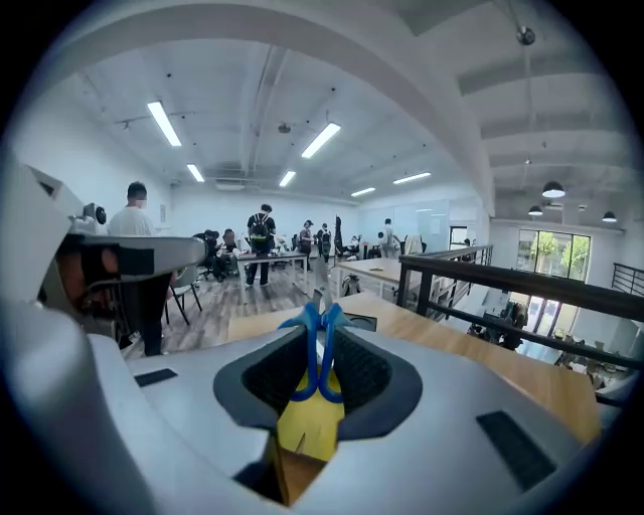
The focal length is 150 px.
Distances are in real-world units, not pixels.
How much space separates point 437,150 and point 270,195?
5539 mm

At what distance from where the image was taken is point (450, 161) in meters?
3.246

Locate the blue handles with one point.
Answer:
[320,350]

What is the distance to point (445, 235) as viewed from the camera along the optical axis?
382.8 centimetres

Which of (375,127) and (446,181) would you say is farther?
(446,181)

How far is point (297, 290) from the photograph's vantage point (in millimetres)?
2964

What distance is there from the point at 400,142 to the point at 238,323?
15.256ft

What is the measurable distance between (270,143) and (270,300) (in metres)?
3.785

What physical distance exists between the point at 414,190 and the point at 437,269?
518.8 centimetres

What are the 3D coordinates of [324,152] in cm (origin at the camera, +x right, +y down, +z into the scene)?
(7.5, -295.3, 386.4)

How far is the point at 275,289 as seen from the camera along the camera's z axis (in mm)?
2961

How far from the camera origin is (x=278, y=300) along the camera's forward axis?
2.472 metres

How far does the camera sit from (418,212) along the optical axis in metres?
4.439

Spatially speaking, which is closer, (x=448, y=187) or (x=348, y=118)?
(x=348, y=118)

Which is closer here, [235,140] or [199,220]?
[235,140]

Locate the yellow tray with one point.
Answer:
(305, 427)

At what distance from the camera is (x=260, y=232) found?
2.584m

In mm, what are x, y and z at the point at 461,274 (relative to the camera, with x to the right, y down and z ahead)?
(606, 81, 522)

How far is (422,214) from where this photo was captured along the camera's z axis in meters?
4.334
